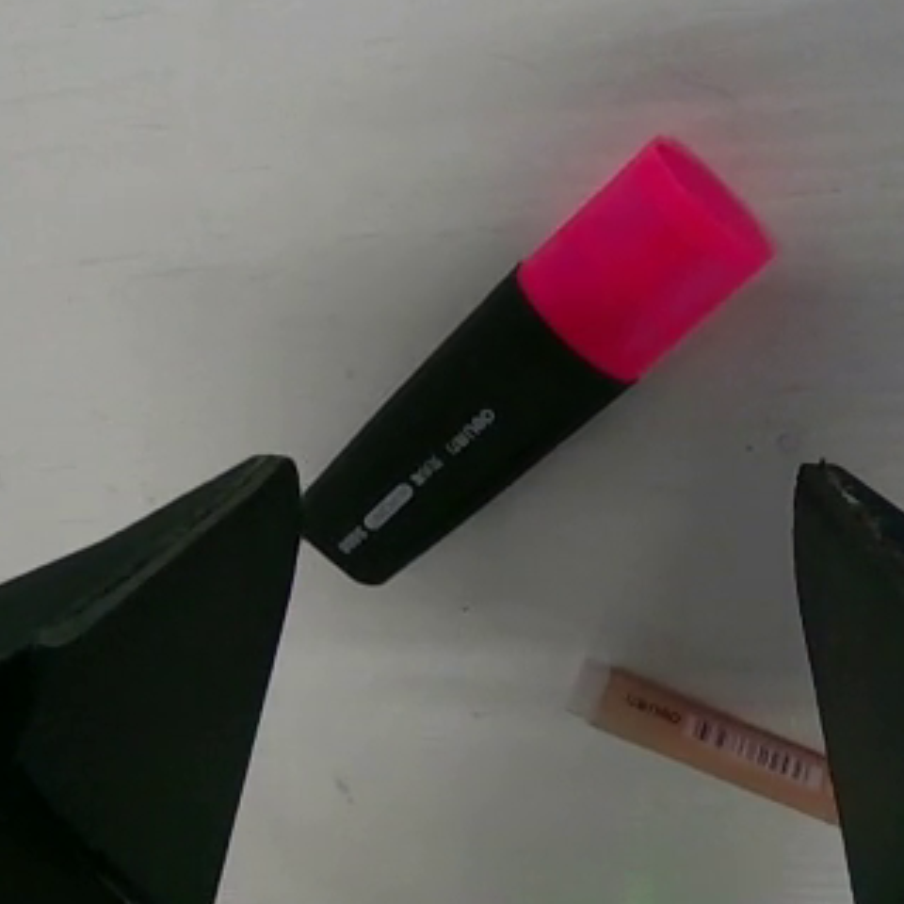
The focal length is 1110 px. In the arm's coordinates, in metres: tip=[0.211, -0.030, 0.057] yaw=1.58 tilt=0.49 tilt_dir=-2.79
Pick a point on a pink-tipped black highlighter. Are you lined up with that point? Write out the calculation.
Pink-tipped black highlighter: at (662, 244)
Going straight down, the gripper lands at: (587, 380)
Offset right in the image ≈ 0.012 m
Offset up in the image ≈ 0.024 m
Image right, in the arm's axes = (cos(yaw), sin(yaw)) = (cos(1.58), sin(1.58)) = (-0.009, 1.000)
Image up, in the arm's axes = (-sin(yaw), cos(yaw)) = (-1.000, -0.009)
Move = offset right × image right + offset up × image up = 0.012 × (-0.009, 1.000) + 0.024 × (-1.000, -0.009) = (-0.024, 0.012) m
New position = tip + move = (0.211, -0.030) + (-0.024, 0.012) = (0.187, -0.018) m
Distance to move = √((-0.024)² + 0.012²) = 0.027 m
Lined up (within 0.02 m)? 0.027 ≥ 0.02, so no
